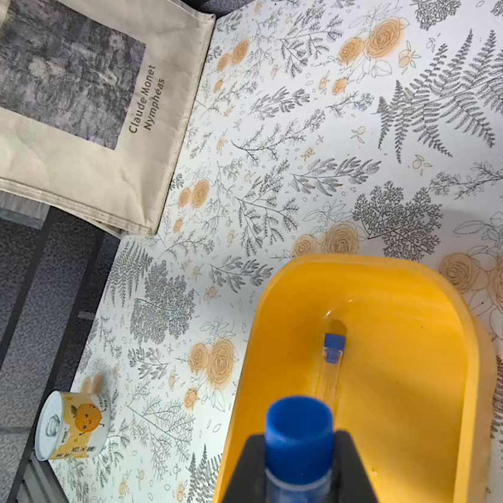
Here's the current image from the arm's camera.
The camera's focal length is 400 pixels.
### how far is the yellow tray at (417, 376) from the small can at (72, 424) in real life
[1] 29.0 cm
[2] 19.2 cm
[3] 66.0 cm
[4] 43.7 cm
[4] 43.7 cm

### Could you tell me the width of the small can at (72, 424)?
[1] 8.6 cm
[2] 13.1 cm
[1] 8.6 cm

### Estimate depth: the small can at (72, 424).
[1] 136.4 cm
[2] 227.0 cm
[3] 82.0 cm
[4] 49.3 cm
[4] 49.3 cm

